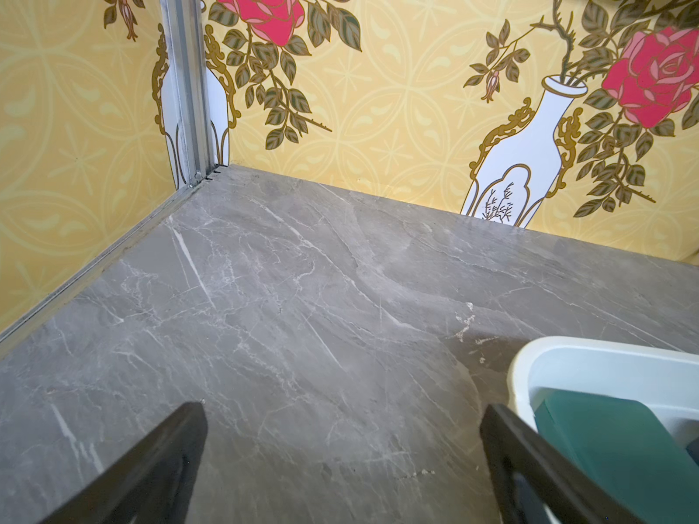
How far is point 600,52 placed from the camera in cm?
39.8

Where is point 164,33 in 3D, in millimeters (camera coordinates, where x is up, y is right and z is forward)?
(288, -249, 376)

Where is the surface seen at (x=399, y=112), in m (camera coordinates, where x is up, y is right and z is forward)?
(0.218, 0.076, 0.453)

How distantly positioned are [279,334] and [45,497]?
153 millimetres

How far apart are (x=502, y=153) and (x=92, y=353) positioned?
558mm

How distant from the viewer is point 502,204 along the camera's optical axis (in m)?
0.523

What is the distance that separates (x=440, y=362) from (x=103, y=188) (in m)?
0.405

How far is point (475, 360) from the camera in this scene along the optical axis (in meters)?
0.274

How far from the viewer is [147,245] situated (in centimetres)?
30.3

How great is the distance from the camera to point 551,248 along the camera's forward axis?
1.543 ft

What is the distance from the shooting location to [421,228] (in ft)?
1.455

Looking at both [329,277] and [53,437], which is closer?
[53,437]

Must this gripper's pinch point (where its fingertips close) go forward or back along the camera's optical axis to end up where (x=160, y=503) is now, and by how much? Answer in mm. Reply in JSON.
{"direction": "back", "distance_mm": 19}

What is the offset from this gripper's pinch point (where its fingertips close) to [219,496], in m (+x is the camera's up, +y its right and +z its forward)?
(-0.075, -0.070, 0.068)

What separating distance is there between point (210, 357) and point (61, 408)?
88 millimetres

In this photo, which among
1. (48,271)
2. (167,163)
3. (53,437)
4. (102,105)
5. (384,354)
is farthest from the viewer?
(167,163)

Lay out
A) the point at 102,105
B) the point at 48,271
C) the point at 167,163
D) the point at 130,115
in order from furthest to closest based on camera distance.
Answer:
1. the point at 167,163
2. the point at 130,115
3. the point at 102,105
4. the point at 48,271

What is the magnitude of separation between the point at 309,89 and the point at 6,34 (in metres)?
0.319

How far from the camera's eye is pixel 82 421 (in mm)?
177

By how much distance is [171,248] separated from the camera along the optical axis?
307 mm

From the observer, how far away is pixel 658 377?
0.678 feet

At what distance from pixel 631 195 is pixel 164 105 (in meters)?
0.748

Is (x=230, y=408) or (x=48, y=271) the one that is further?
(x=48, y=271)

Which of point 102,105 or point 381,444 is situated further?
point 102,105

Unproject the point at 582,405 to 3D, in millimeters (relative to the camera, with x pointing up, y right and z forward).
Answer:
(-85, 147, 193)

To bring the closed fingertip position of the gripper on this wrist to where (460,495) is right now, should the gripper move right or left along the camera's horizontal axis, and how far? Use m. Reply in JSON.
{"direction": "right", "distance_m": 0.072}

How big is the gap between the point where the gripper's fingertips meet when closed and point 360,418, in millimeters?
130
